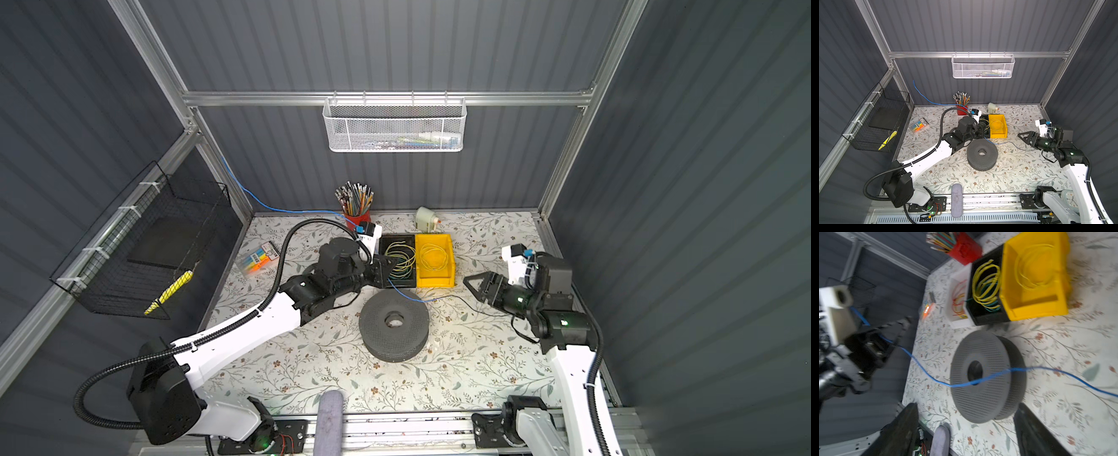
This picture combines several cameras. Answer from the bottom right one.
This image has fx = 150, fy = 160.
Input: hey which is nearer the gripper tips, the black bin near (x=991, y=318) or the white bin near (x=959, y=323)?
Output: The black bin.
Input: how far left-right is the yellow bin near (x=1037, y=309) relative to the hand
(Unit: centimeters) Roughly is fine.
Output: Right: 15 centimetres.
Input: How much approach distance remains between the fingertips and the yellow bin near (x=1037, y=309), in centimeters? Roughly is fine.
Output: Around 23 centimetres.
